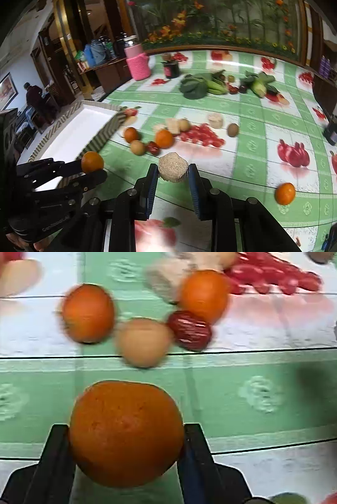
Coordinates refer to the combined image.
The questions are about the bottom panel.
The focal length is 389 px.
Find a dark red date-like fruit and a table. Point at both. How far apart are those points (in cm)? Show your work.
Dark red date-like fruit: at (190, 329), depth ≈ 20.4 cm
Table: at (271, 401), depth ≈ 19.4 cm
Difference across the image ≈ 5.8 cm
Depth difference = 20.4 − 19.4 = 1.0 cm
Total distance = √(difference across the image² + depth difference²) = √(5.8² + 1.0²) = 5.9 cm
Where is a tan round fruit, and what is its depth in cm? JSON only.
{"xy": [144, 340], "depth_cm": 19.2}
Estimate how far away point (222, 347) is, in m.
0.216
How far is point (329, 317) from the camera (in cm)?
23.4
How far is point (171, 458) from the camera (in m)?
0.110
